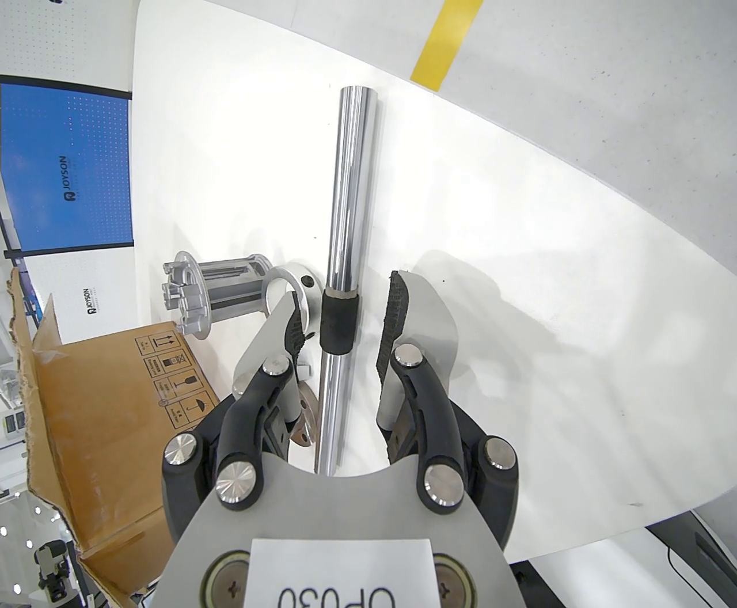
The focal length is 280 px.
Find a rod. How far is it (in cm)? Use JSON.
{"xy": [357, 117], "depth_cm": 11.5}
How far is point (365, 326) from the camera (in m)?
0.146
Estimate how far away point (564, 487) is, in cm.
9.2
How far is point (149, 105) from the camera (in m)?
0.315
